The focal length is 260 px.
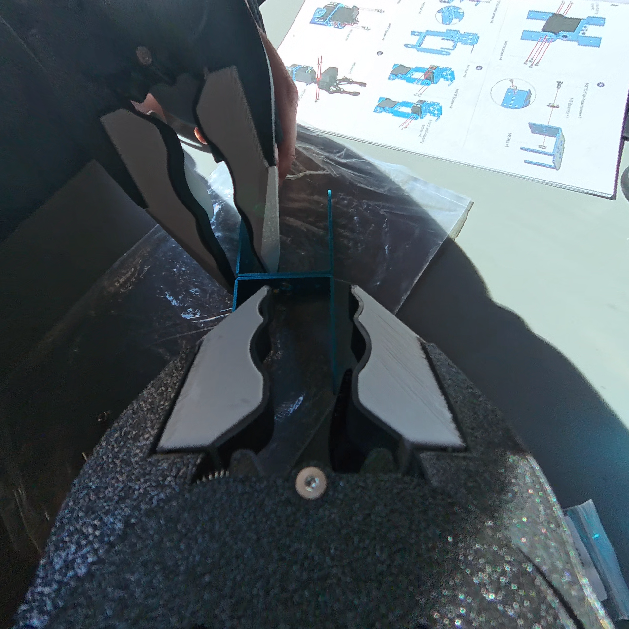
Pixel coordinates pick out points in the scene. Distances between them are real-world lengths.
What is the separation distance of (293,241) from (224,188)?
0.075 metres

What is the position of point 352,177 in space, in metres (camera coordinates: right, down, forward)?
(0.029, -0.103, 0.199)

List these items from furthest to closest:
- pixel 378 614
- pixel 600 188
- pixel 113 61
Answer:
pixel 600 188 > pixel 113 61 > pixel 378 614

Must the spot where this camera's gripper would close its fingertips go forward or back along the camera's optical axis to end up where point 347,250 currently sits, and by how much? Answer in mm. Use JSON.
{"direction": "forward", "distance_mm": 28}

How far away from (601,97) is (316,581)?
34.0 cm

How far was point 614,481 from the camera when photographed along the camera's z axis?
0.425ft

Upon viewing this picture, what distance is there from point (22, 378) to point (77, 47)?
0.182 meters

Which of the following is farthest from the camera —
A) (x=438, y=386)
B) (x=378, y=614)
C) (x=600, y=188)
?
(x=600, y=188)

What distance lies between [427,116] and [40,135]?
0.294 m

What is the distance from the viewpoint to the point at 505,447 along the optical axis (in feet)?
0.201

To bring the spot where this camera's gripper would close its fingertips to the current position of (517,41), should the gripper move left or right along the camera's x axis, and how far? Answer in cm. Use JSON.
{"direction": "right", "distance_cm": 17.2}

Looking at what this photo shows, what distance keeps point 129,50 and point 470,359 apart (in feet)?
0.717

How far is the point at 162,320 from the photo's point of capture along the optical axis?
17.3 centimetres

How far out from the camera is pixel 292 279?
5.94 inches

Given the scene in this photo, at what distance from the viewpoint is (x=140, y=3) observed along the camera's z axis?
10.2 centimetres

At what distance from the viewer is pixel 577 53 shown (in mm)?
213

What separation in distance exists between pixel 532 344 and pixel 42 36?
0.897 feet

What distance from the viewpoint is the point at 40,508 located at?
0.142 m

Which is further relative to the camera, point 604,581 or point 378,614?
point 604,581

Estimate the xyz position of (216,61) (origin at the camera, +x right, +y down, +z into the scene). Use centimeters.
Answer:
(-4.2, -10.7, 11.2)

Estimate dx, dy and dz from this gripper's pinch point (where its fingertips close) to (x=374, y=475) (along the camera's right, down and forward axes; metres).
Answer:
(0.013, 0.047, -0.099)

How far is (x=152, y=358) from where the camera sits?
16.5 cm

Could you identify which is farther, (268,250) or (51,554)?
(268,250)

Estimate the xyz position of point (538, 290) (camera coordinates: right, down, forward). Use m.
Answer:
(0.138, -0.015, 0.163)

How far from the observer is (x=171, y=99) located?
5.28 inches

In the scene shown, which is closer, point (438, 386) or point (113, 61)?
point (438, 386)

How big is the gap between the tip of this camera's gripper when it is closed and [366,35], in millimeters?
264
